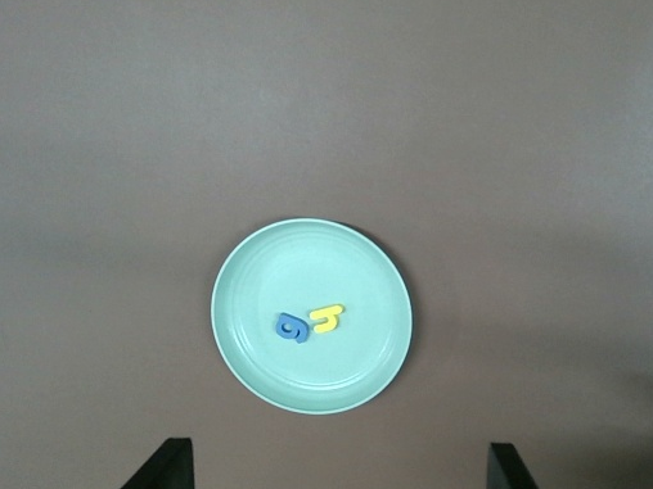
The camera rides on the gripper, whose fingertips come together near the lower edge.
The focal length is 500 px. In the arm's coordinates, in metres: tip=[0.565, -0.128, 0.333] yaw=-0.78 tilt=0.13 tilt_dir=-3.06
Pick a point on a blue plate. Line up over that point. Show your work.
Blue plate: pixel (301, 266)
Where the gripper would land: (390, 281)
Error right in the image ≈ -0.088 m
Error up in the image ≈ 0.014 m
Image right, in the arm's axes = (cos(yaw), sin(yaw)) = (cos(-0.78), sin(-0.78)) = (0.711, -0.703)
Image up, in the arm's axes = (-sin(yaw), cos(yaw)) = (0.703, 0.711)
Move = error right × image right + error up × image up = -0.088 × (0.711, -0.703) + 0.014 × (0.703, 0.711) = (-0.053, 0.072) m
Goal = tip + move = (0.565, -0.128) + (-0.053, 0.072) = (0.512, -0.056) m
Length of the move = √((-0.053)² + 0.072²) = 0.089 m
Already lined up (within 0.02 m)? 0.089 ≥ 0.02, so no
